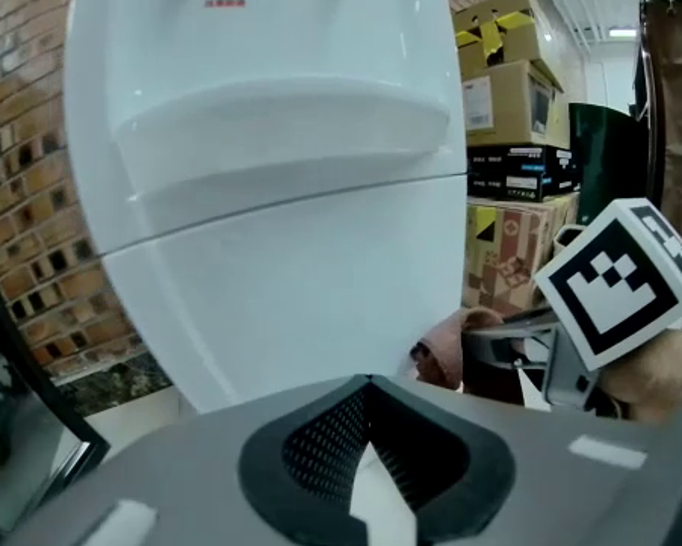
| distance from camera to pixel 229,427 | 6.4 cm |
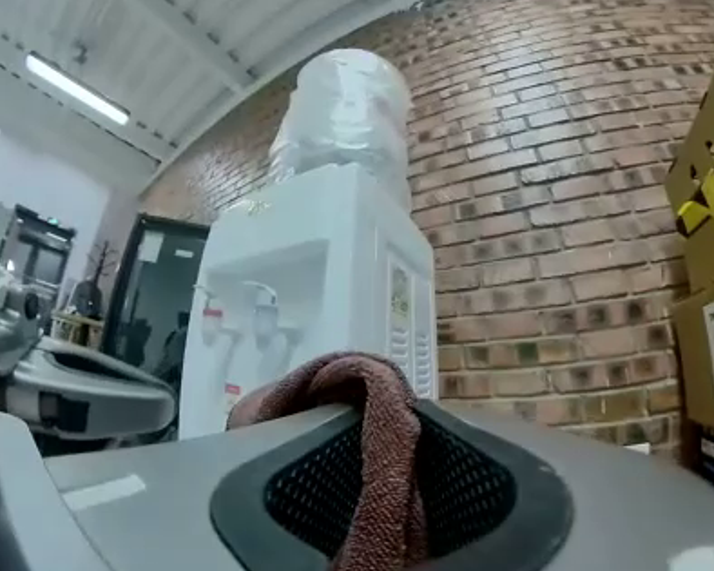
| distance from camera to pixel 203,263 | 41.5 cm |
